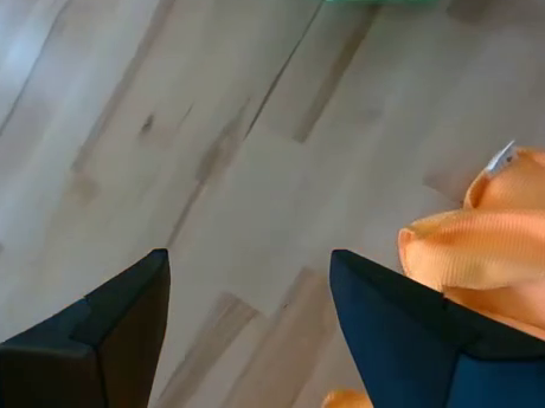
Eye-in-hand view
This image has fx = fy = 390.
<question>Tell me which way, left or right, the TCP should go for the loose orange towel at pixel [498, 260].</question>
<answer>right</answer>
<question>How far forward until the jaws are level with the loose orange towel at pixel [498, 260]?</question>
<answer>~3.9 in</answer>
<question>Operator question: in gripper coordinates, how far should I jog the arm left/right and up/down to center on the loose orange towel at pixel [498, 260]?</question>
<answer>right: 6.0 in, down: 2.1 in</answer>
